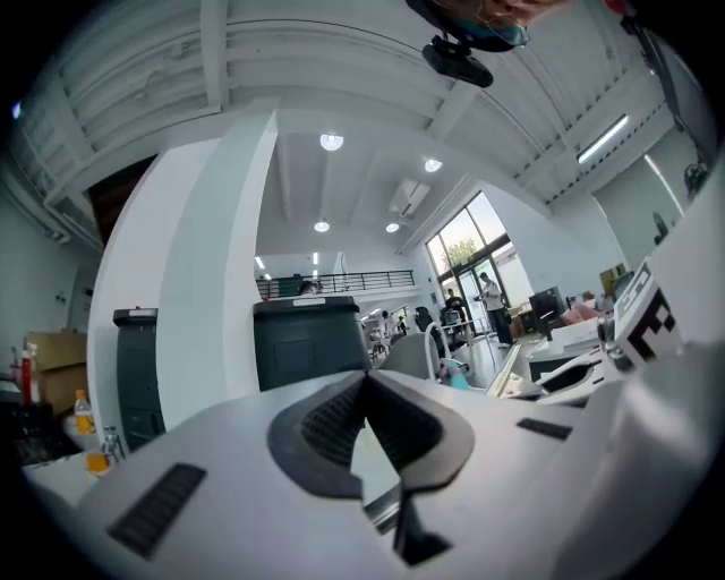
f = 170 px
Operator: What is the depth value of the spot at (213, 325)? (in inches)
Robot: The depth is 12 in.
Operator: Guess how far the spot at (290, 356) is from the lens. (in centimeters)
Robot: Somewhere near 61 cm.
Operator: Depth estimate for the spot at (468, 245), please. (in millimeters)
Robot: 4951 mm.
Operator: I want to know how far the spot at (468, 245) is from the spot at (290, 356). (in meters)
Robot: I get 5.95 m.
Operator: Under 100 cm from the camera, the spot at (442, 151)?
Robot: No.
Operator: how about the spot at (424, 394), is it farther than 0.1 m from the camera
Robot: No.
